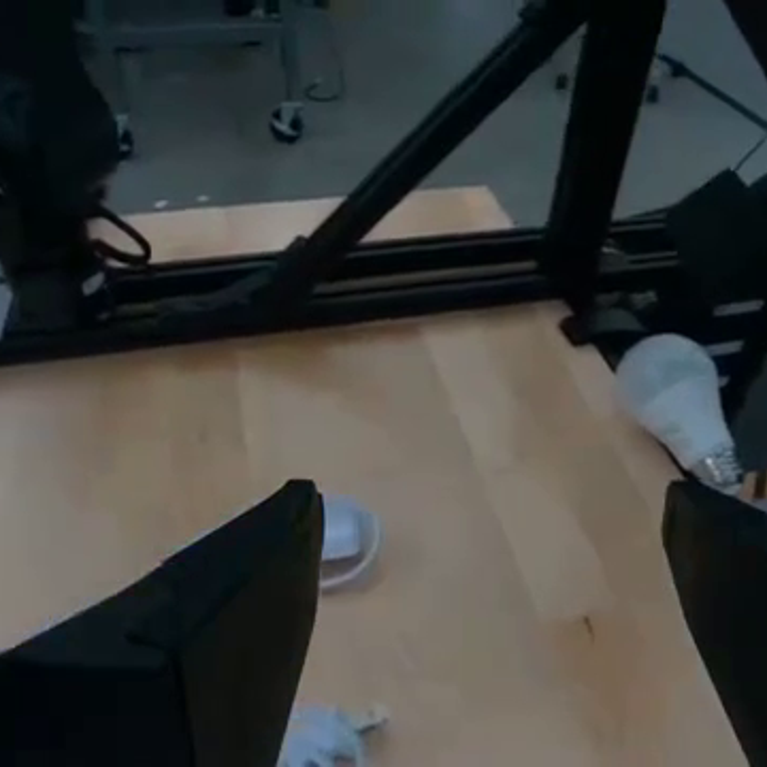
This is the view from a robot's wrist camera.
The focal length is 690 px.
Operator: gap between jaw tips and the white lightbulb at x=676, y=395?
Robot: 32.8 centimetres from the fingertips.
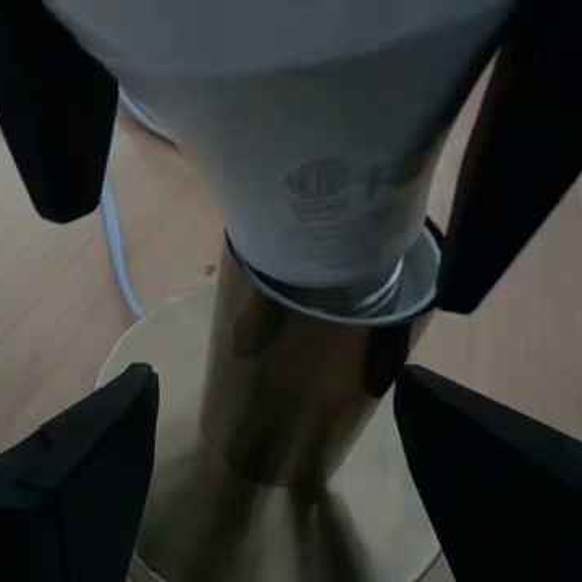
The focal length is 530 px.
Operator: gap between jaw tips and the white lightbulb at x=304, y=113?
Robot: 7.0 centimetres from the fingertips.
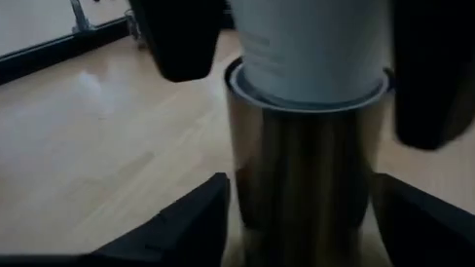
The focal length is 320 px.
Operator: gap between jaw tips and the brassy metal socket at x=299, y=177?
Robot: 2.4 centimetres from the fingertips.
